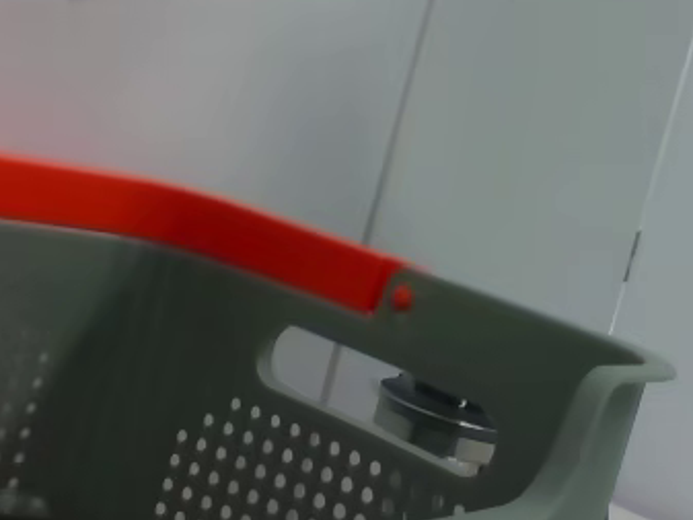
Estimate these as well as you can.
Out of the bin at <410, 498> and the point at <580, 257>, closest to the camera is the bin at <410, 498>.
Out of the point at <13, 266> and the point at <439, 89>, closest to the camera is the point at <13, 266>.
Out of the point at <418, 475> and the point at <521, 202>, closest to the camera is the point at <418, 475>.
